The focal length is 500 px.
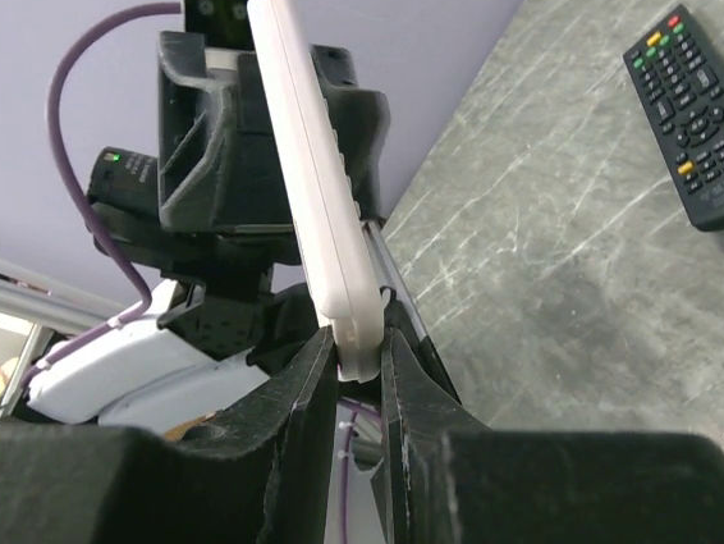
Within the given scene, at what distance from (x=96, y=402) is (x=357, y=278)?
1.296ft

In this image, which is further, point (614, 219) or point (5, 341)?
point (5, 341)

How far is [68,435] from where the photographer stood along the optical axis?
3.4 cm

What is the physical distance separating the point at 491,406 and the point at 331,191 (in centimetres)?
28.8

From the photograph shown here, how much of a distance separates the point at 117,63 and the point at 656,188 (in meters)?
0.561

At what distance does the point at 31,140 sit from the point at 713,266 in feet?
2.229

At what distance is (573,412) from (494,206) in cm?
21.8

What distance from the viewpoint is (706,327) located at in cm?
25.3

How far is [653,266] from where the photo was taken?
29.4cm

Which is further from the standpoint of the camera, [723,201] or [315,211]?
[723,201]

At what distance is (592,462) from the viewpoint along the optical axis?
0.103ft

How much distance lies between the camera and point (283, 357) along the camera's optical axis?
0.401 metres

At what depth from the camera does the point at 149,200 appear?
0.983 ft

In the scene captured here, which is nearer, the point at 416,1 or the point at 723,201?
the point at 723,201

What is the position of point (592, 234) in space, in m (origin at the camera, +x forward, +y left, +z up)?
(0.346, -0.162, 0.026)

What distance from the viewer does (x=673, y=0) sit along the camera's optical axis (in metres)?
0.360

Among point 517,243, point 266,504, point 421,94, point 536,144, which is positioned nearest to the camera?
point 266,504

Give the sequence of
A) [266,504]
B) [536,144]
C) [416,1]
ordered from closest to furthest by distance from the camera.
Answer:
[266,504]
[536,144]
[416,1]

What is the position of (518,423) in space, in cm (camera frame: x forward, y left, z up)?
(34.2, -10.8, -10.4)

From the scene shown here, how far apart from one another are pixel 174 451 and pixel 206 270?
0.315m

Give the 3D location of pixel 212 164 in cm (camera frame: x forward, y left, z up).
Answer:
(18.8, 5.5, 4.0)

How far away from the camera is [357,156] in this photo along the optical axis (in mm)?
190

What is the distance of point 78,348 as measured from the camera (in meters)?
0.421
